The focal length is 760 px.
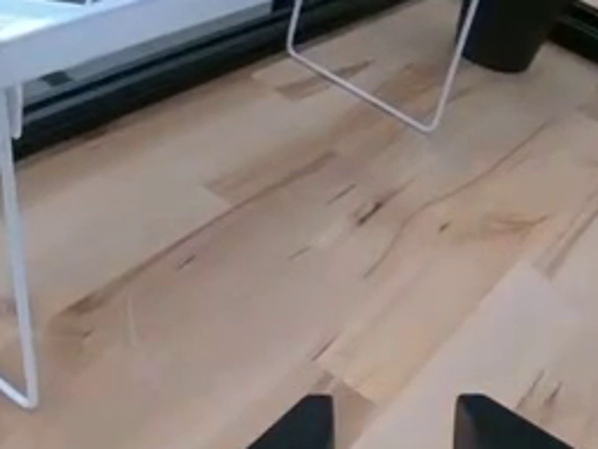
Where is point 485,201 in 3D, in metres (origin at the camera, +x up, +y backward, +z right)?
(0.014, -0.457, 0.113)

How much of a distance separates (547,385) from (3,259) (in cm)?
25.8

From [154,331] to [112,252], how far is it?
5.4cm

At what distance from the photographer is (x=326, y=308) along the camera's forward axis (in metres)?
0.359

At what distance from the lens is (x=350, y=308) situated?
0.363m

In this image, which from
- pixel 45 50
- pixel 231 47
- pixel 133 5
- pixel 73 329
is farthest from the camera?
pixel 231 47

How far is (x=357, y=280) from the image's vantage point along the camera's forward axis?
379 millimetres

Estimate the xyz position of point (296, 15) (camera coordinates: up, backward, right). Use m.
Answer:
(0.148, -0.556, -0.001)

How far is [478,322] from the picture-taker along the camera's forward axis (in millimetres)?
373

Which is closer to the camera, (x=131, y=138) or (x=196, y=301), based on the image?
(x=196, y=301)

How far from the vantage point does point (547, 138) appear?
0.539 m

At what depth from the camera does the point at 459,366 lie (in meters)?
0.345

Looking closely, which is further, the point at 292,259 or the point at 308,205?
the point at 308,205

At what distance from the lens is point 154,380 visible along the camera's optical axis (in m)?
0.307

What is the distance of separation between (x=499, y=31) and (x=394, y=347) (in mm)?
330

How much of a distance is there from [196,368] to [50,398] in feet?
0.195

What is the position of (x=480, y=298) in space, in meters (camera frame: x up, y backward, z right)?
(-0.039, -0.386, 0.094)

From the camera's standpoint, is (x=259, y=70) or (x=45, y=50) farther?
(x=259, y=70)

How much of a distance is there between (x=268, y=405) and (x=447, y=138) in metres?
0.266

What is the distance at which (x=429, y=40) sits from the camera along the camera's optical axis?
0.625 meters

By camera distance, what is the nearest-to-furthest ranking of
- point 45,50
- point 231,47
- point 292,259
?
1. point 45,50
2. point 292,259
3. point 231,47

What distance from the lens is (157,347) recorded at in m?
0.320

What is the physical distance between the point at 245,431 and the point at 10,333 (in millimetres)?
105
